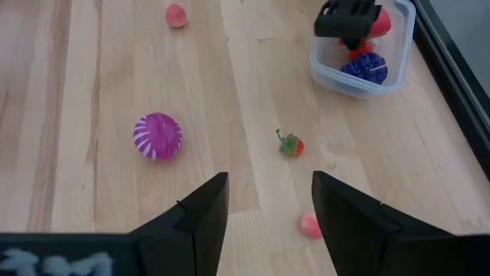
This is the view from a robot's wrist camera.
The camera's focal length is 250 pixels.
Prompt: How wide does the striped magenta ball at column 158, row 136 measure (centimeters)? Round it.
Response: About 5 cm

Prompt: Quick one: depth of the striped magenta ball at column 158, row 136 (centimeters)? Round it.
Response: About 28 cm

